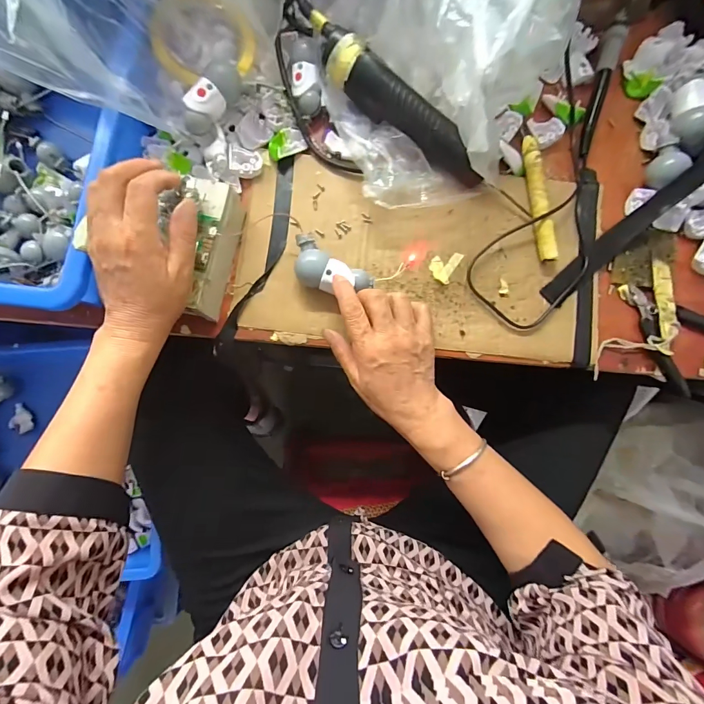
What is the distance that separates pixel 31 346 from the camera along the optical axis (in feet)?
2.044

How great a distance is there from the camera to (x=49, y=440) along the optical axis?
10.88 inches

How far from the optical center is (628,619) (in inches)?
9.97

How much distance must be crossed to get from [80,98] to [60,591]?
361mm

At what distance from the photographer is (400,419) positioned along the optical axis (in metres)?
0.337

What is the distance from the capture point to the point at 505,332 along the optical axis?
37.2 cm

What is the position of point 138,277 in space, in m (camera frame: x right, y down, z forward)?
(-0.161, -0.056, 0.278)

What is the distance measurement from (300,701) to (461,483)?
0.199 meters

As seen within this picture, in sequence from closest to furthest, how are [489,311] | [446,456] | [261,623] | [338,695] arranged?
1. [338,695]
2. [261,623]
3. [446,456]
4. [489,311]

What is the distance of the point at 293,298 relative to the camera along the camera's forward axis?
371 mm

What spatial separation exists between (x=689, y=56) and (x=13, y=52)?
0.603m

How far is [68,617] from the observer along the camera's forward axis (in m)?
0.247

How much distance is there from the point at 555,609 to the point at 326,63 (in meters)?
0.520

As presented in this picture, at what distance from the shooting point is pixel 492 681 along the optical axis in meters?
0.187

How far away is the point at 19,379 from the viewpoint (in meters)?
0.662

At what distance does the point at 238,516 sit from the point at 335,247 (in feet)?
1.122

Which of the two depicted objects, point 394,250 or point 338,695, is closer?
point 338,695

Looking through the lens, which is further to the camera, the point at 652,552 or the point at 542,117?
the point at 652,552

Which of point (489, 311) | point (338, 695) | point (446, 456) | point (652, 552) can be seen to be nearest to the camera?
point (338, 695)

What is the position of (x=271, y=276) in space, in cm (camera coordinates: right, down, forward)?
(-8.2, -7.6, 37.5)

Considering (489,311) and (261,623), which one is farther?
(489,311)

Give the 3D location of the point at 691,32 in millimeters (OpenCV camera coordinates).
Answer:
(369, -347, 401)

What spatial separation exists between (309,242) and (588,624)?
1.231 ft
